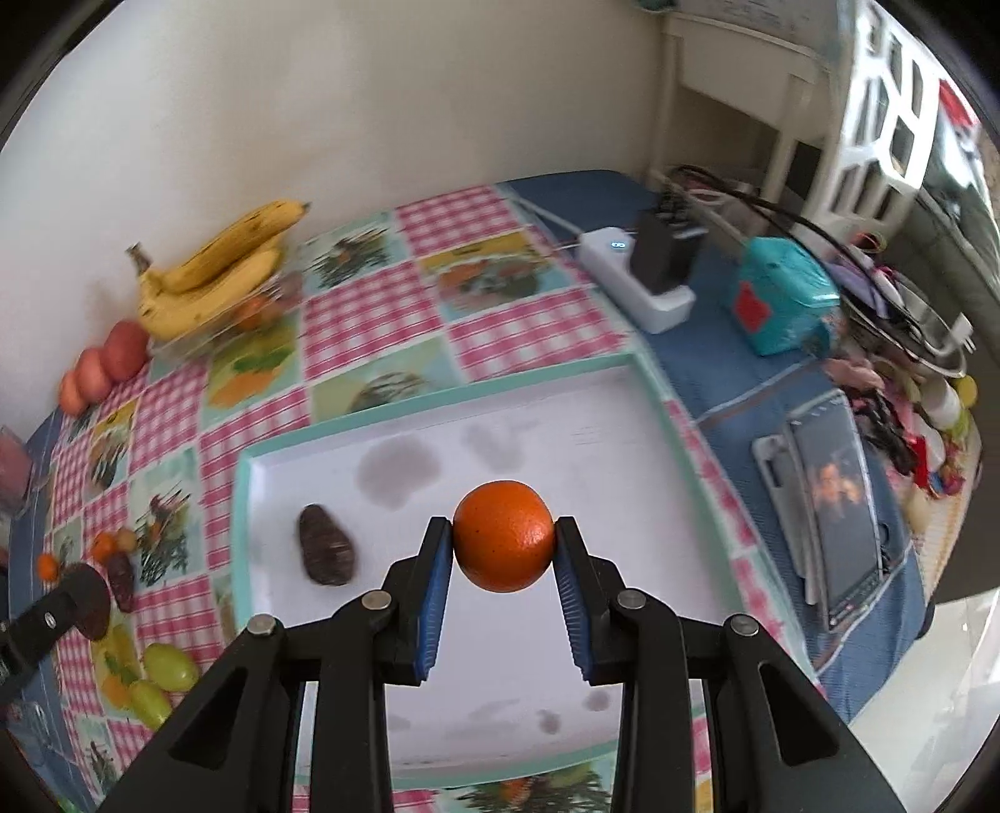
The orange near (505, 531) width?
roughly 3.0 centimeters
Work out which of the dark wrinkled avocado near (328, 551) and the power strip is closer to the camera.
Should be the dark wrinkled avocado.
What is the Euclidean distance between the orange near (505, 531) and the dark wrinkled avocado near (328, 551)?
I get 14.0 centimeters.
